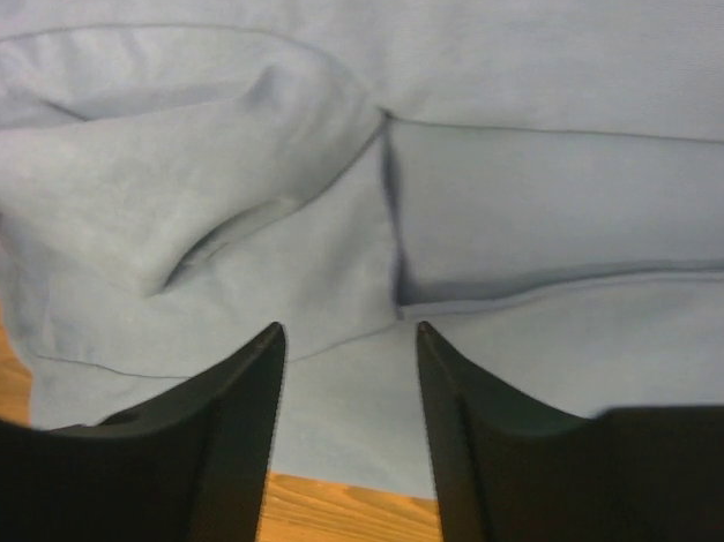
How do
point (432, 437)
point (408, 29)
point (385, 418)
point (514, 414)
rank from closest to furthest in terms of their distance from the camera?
point (514, 414) < point (432, 437) < point (408, 29) < point (385, 418)

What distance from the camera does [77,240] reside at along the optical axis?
206 mm

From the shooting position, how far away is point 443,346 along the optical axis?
4.72 inches

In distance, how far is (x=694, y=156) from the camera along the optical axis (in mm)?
143

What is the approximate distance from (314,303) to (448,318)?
0.199 ft

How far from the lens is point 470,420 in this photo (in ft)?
0.238

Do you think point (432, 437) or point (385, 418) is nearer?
point (432, 437)

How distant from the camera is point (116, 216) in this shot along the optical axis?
0.630 ft

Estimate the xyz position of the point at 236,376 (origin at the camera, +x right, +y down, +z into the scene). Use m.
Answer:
(-0.028, 0.023, 0.099)

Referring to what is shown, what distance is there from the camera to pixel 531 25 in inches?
5.93

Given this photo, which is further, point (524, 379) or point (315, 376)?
point (315, 376)

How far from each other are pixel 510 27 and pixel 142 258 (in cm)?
17.6

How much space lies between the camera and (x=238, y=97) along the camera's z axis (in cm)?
17.0

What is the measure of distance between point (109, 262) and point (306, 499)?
15.9 cm

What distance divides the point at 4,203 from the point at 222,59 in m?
0.124

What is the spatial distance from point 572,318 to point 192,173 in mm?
155

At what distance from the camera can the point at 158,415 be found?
0.254ft

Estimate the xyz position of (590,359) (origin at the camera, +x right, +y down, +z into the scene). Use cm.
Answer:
(8.7, 3.4, 17.0)

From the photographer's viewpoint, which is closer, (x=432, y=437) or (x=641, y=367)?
(x=432, y=437)

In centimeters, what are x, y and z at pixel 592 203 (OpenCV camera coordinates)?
(8.1, -2.4, 15.7)

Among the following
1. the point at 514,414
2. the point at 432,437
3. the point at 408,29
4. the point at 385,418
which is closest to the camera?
the point at 514,414

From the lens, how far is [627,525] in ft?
0.110

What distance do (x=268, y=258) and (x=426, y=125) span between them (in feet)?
0.299
